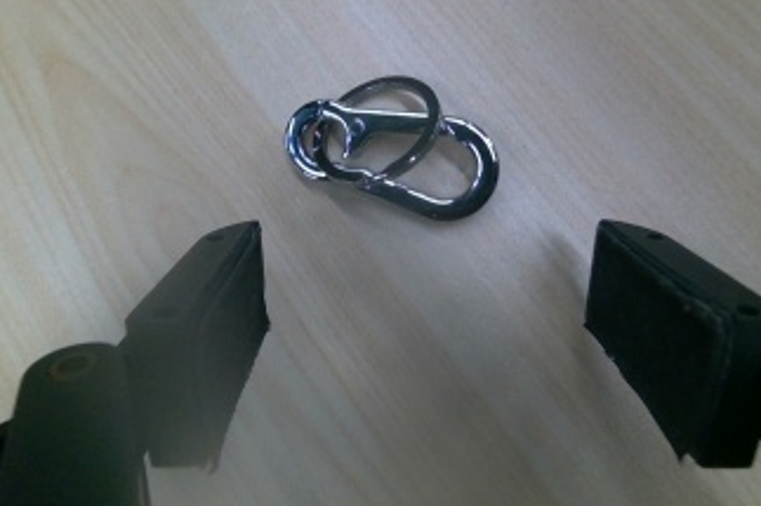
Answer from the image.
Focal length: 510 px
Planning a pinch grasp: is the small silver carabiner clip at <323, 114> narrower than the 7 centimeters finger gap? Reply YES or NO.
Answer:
YES
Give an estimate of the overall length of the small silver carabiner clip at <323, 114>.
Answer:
4.7 centimeters
